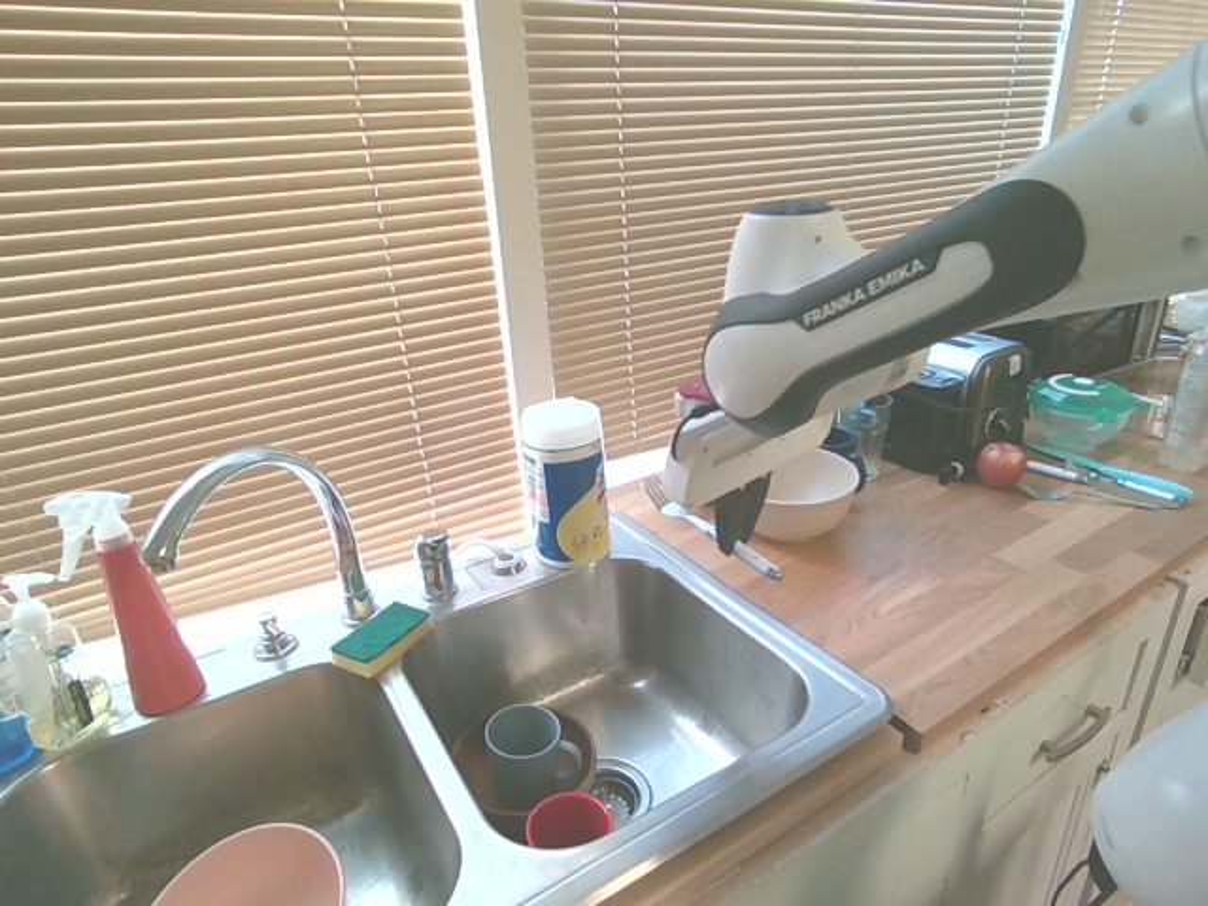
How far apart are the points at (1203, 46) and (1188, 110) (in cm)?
3.4
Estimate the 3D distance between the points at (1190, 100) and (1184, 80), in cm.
1.3
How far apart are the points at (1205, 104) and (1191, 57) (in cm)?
3.0
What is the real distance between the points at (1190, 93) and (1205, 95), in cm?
0.7
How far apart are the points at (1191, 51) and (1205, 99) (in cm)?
3.3
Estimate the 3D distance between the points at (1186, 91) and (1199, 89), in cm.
0.6
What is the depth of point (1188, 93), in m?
0.328
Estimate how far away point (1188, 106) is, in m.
0.327
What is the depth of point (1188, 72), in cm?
33.1
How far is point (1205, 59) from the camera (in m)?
0.327
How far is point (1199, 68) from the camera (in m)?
0.327
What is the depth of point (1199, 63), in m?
0.329
